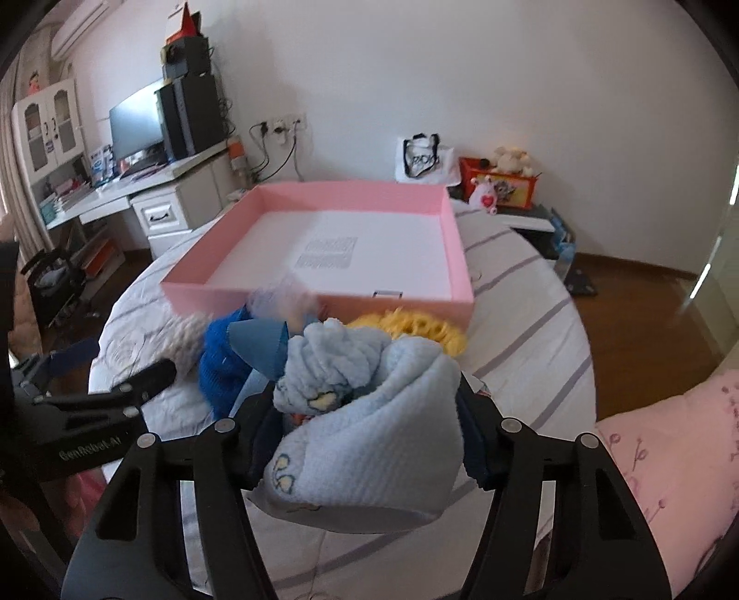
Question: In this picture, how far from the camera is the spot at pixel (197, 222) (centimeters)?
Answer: 107.0cm

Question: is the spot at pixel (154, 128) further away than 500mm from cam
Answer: yes

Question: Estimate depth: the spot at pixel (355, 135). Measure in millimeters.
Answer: 1236mm

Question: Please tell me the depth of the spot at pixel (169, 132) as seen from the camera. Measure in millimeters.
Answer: 904mm

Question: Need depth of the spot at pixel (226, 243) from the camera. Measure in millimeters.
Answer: 346mm

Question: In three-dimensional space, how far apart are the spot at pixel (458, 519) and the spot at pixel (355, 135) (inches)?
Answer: 57.2in

